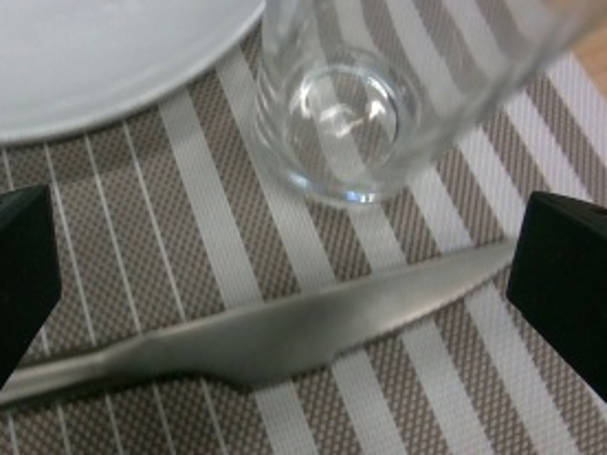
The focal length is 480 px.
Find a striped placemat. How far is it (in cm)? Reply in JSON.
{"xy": [192, 240], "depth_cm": 14.4}
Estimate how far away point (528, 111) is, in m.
0.164
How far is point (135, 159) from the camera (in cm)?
15.1
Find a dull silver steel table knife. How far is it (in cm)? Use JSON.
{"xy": [251, 346], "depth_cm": 13.0}
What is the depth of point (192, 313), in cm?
13.7
